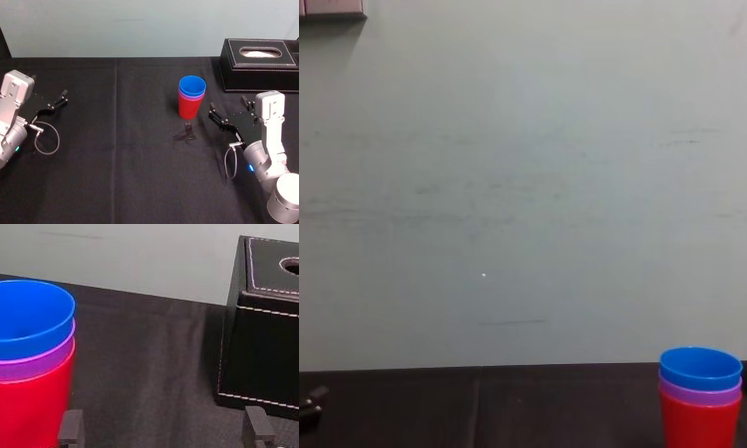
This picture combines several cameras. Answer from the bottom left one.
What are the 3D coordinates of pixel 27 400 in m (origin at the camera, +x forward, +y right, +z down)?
(0.186, -0.057, 0.030)

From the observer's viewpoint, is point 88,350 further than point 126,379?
Yes

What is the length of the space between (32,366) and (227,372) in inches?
5.94

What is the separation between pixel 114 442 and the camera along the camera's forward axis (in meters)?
0.264

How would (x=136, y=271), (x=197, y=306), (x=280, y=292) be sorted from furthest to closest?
(x=136, y=271), (x=197, y=306), (x=280, y=292)

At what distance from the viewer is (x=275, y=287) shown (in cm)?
26.0

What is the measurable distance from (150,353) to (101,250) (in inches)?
16.97

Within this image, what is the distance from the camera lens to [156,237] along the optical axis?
0.707m

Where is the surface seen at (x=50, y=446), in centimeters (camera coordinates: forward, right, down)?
(21.8, -5.4, 6.0)

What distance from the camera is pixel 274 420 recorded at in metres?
0.294

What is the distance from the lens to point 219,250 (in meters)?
0.704

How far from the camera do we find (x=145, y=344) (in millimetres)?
364

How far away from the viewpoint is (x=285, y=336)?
259 millimetres

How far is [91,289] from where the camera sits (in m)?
0.450

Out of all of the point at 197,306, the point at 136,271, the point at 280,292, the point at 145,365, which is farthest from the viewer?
the point at 136,271

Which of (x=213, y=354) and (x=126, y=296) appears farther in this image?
(x=126, y=296)

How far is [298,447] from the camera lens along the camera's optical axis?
0.273 m

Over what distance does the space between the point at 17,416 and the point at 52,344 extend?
40mm

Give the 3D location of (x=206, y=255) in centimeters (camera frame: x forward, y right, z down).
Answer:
(71.2, 10.4, -14.8)

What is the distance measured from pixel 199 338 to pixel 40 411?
0.707 feet

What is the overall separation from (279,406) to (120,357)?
134 millimetres

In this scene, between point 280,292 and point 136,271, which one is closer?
point 280,292

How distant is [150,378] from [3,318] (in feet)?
0.451
